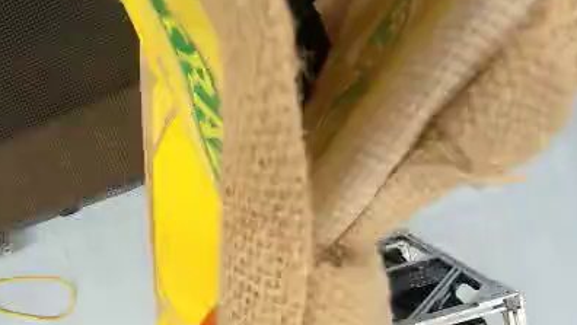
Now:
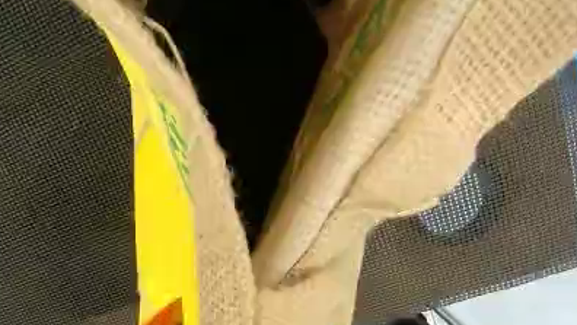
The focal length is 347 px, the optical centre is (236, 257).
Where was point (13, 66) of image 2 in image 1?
out of view
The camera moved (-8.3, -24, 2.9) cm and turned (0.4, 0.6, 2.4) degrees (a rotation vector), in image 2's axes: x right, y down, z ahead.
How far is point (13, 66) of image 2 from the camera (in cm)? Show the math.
Same point in image 1: out of view, so can't triangulate
Depth: about 35.3 cm
